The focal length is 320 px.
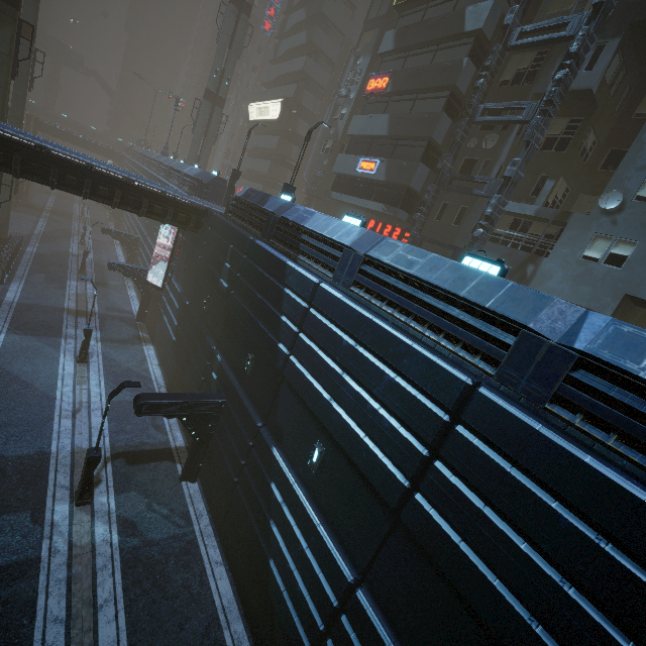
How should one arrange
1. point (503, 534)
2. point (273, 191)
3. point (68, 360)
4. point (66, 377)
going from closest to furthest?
point (503, 534)
point (66, 377)
point (68, 360)
point (273, 191)

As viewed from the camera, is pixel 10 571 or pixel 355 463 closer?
pixel 355 463

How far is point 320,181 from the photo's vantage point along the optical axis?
1212 inches

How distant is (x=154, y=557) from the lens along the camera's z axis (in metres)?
12.3

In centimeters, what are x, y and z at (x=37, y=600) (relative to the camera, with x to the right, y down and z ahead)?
(-881, 856, 998)

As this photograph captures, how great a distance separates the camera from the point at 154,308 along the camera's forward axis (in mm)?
26922

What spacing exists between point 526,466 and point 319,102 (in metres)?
45.9

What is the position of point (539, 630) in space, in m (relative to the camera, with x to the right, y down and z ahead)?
(3.52, 5.00, 5.26)

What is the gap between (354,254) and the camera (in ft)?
33.9

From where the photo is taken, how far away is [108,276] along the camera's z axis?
35.6 meters

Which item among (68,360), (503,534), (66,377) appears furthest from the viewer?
(68,360)

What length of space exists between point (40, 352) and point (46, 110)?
89.6 m

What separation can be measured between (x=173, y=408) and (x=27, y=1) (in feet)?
118

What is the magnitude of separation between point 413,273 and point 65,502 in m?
15.8

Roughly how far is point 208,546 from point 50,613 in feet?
16.6

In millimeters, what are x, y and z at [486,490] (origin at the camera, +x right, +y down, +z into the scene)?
(3081, 3158, 6105)

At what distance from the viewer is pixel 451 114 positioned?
20.6m

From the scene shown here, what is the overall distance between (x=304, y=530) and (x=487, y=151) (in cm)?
2274

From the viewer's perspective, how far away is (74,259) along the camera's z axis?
118 ft

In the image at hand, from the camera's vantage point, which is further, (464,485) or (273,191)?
(273,191)

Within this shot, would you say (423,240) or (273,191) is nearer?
(423,240)

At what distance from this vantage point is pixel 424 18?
22.2 m

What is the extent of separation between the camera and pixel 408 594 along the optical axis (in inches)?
283
